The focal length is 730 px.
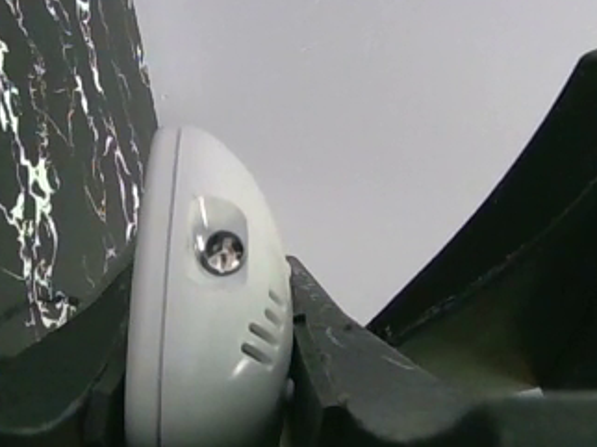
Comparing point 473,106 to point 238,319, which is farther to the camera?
point 473,106

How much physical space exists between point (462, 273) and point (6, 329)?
302 millimetres

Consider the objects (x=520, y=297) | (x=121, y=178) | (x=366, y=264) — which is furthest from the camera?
(x=366, y=264)

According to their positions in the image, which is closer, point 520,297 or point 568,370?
point 520,297

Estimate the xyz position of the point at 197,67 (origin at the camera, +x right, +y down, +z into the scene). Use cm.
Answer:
(-10.2, -15.7, 71.3)

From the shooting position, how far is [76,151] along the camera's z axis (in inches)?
19.43

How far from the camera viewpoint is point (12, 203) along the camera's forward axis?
0.40 meters

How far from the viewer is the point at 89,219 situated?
50.7 cm

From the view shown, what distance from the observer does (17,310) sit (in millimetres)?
401

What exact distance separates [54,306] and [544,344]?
13.32 inches

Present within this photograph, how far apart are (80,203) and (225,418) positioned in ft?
1.45

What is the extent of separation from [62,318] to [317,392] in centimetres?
40.7

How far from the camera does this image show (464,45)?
68.6 cm

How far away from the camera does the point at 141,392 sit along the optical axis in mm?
77

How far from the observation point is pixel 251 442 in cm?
8.4

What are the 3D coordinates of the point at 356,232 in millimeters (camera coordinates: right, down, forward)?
(59, 9, 768)

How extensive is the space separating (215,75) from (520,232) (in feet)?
1.94

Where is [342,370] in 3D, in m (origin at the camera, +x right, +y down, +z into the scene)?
(0.005, 0.017, 0.088)

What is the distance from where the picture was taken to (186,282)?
0.08 metres

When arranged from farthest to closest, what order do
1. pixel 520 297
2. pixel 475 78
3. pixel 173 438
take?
pixel 475 78 > pixel 520 297 > pixel 173 438

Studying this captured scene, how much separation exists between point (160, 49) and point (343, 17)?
0.601 ft

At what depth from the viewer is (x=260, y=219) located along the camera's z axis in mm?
90

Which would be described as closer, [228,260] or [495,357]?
[228,260]
